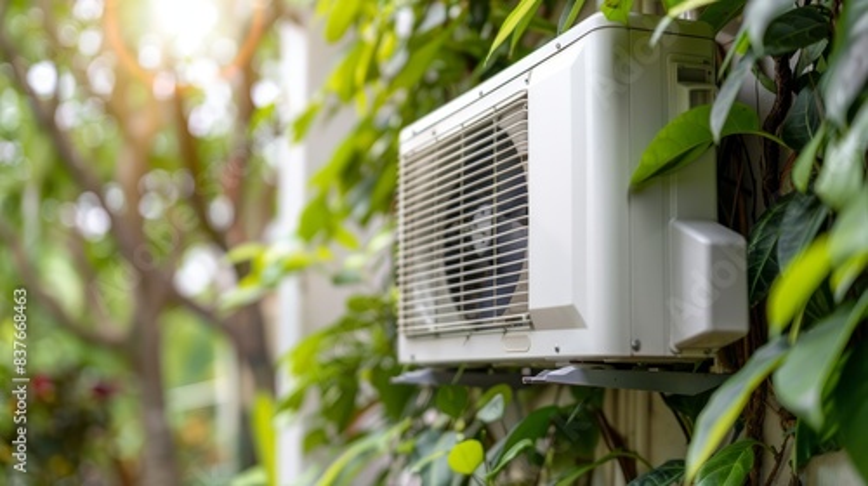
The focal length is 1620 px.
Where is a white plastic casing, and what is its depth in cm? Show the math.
Location: (596, 209)
Edge pixels: (603, 358), (606, 21)
Apparent size = √((606 - 603)² + (358 - 21)²) = 337 px
Physical size ≈ 54.8 cm
Distance from the camera = focal length · physical size / apparent size = 1620 · 54.8 / 337 = 263.4 cm
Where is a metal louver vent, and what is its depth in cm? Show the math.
Location: (466, 228)
Edge pixels: (448, 332), (488, 111)
Apparent size = √((488 - 448)² + (332 - 111)²) = 225 px
Physical size ≈ 42.4 cm
Distance from the camera = focal length · physical size / apparent size = 1620 · 42.4 / 225 = 305.3 cm
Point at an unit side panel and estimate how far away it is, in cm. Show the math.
Location: (646, 198)
Edge pixels: (646, 32), (650, 351)
Apparent size = √((650 - 646)² + (351 - 32)²) = 319 px
Physical size ≈ 51.5 cm
Distance from the camera = focal length · physical size / apparent size = 1620 · 51.5 / 319 = 261.5 cm
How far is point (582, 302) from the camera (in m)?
2.641
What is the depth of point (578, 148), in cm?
265.5
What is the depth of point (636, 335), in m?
2.599
